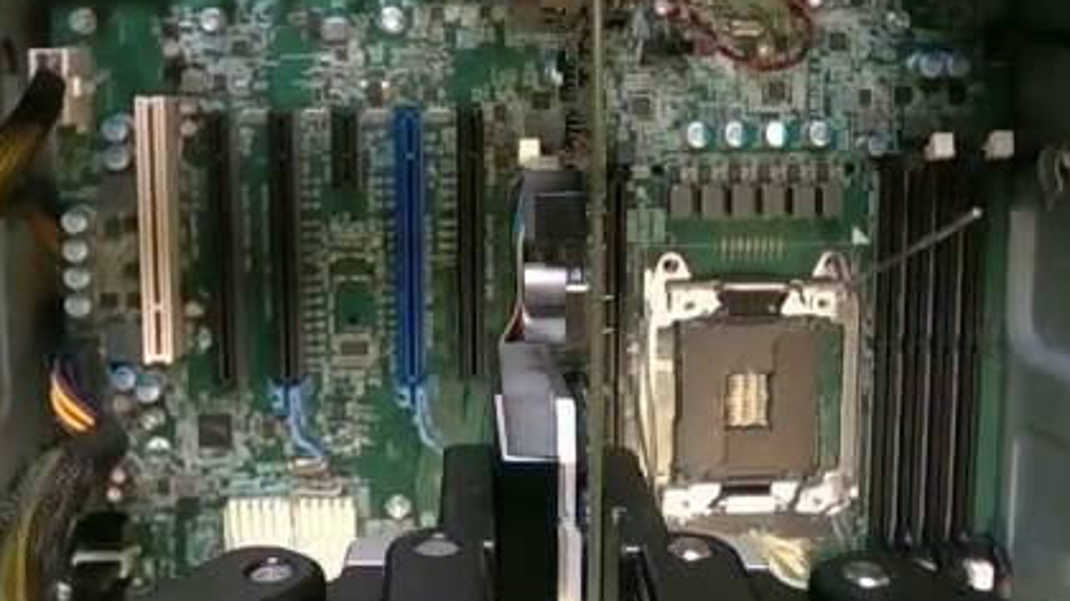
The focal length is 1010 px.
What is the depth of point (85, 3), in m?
0.327
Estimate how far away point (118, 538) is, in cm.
33.7
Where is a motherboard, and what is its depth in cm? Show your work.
Pixel: (329, 187)
Opposite edges: (64, 311), (966, 221)
Size in the image = √((966 - 64)² + (311 - 221)²) = 906 px
Actual size ≈ 30.4 cm
Depth = focal length · actual size / size in the image = 1010 · 30.4 / 906 = 33.9 cm
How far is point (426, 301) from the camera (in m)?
0.339
